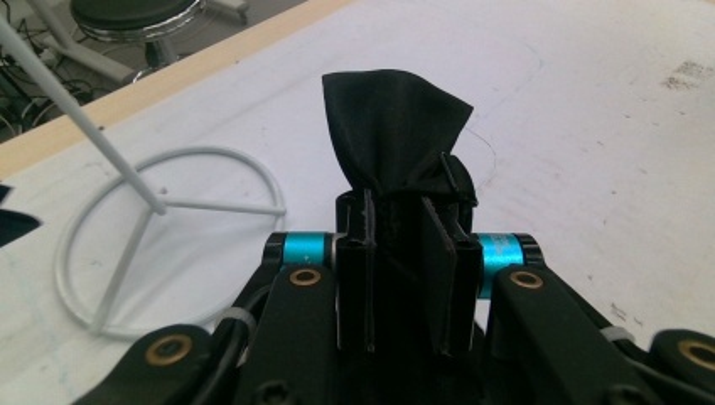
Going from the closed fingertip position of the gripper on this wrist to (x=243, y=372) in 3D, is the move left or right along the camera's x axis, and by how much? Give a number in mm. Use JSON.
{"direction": "left", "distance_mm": 25}

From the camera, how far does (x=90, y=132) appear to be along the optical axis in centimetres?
14.9

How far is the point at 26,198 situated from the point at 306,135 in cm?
19.6

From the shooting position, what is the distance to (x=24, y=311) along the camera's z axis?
202mm

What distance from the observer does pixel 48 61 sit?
1.441 m

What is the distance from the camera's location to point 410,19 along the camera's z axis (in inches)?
14.51

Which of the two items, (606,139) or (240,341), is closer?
(240,341)

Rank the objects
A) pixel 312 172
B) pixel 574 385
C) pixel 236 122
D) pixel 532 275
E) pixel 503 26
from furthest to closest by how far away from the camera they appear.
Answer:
pixel 503 26
pixel 236 122
pixel 312 172
pixel 532 275
pixel 574 385

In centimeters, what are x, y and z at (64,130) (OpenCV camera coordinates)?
(-25.4, -6.2, 31.5)

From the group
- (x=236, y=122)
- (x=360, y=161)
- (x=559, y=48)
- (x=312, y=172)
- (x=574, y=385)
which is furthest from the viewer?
(x=559, y=48)

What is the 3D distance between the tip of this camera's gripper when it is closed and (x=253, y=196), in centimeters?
15.4

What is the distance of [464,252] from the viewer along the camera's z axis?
0.244 feet

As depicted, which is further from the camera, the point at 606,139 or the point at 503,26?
the point at 503,26

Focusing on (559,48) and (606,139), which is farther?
(559,48)

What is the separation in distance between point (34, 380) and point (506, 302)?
23.2cm

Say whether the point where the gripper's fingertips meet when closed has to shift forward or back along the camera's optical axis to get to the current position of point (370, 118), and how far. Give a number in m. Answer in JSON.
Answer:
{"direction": "back", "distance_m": 0.021}

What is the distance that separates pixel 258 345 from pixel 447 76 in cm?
30.3

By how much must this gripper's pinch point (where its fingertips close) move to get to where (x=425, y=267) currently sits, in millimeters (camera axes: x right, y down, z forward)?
(6, 8, -29)

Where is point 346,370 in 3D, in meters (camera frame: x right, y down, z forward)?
(-0.003, 0.038, 0.082)

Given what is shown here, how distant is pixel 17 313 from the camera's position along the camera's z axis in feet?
0.662

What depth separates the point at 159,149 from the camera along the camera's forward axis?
0.892ft

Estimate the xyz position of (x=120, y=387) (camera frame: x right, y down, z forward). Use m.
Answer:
(-0.032, 0.025, 0.049)

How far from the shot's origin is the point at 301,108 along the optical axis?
0.294m

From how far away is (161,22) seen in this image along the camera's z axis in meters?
0.871

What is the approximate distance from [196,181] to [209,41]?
154.6 centimetres

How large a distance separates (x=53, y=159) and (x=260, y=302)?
290 millimetres
